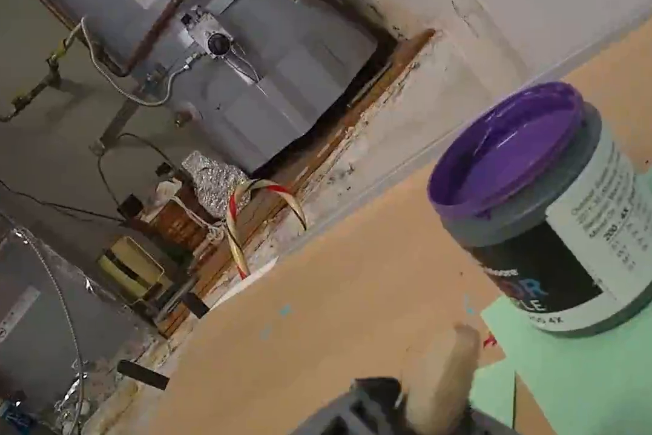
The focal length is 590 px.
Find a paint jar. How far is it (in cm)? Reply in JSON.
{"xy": [533, 186], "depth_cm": 19.4}
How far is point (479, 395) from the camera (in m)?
0.247
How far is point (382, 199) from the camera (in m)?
0.470
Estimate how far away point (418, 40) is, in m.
1.757
